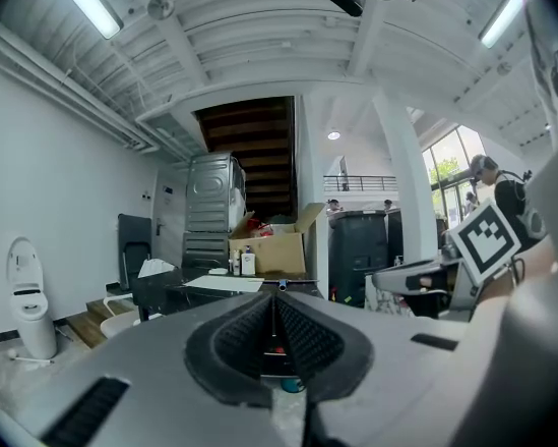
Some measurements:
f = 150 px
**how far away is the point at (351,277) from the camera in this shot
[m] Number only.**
1.32

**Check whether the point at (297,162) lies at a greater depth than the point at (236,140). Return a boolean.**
True

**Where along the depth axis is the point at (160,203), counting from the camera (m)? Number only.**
2.52

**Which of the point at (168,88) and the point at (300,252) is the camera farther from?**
point at (168,88)

